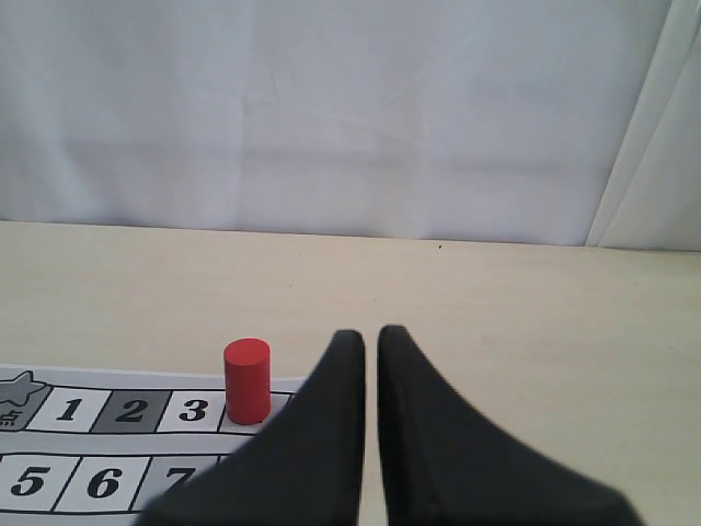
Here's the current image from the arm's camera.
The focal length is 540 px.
What's the camera's distance to pixel x=20, y=43 (centimetres)? Leave out the unit. Answer: 63.0
Relative to the camera, is pixel x=88, y=149 farther off than pixel x=157, y=414? Answer: yes
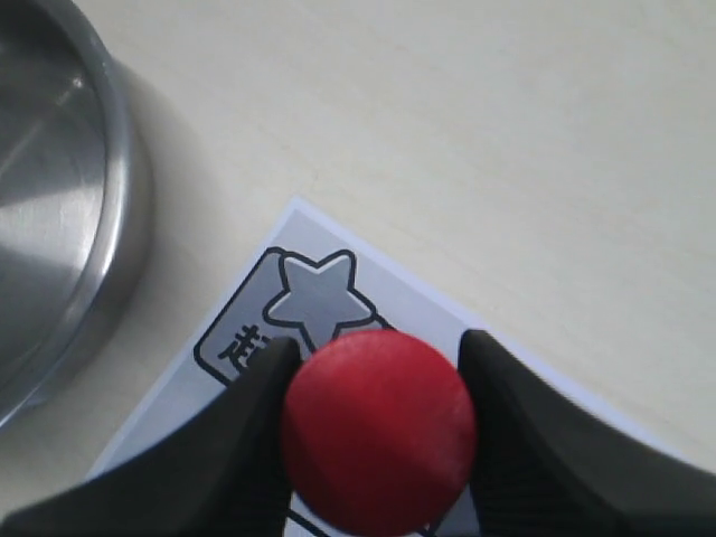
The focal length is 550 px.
What's the camera's distance to pixel x=533, y=444 (centimetres)? Leave out the unit. Answer: 7.2
Relative to the camera, is pixel x=302, y=143 farther off than pixel x=624, y=458? Answer: yes
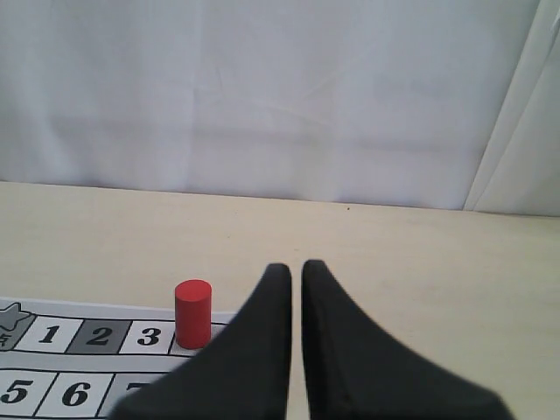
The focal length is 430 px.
What's the camera's distance to pixel x=336, y=268 (centimetres)? Leave out the unit. Answer: 55.0
Relative to the camera, is pixel x=50, y=116 farther off than pixel x=48, y=275? Answer: yes
